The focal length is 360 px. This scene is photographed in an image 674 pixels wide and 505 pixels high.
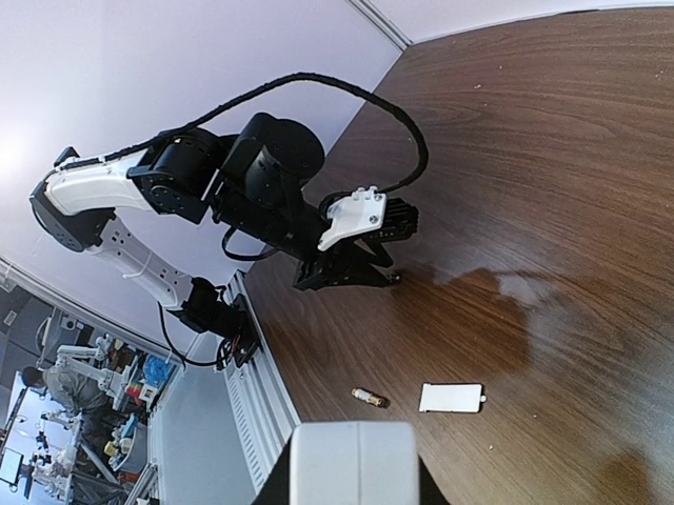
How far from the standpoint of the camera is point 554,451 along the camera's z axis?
0.194 meters

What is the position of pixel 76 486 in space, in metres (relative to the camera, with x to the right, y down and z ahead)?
(-2.362, 2.101, 2.062)

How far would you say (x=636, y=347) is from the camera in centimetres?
18.4

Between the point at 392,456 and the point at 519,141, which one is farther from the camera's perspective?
the point at 519,141

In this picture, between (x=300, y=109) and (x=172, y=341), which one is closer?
(x=300, y=109)

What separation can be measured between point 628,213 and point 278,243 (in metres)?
0.324

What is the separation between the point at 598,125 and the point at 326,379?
0.425 m

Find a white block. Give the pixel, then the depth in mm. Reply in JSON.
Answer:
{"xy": [451, 398], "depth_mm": 284}

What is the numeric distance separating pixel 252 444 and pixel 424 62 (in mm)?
770

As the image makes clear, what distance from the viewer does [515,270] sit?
300mm

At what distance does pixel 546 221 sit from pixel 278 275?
495mm

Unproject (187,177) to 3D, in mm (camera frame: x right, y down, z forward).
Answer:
(-134, -63, 286)

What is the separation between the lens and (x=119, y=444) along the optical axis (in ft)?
4.868

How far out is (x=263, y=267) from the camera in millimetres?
749

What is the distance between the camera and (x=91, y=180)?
31.2 cm

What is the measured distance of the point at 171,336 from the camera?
0.832m

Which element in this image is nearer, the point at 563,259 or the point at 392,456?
the point at 392,456

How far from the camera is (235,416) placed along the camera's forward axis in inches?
21.15
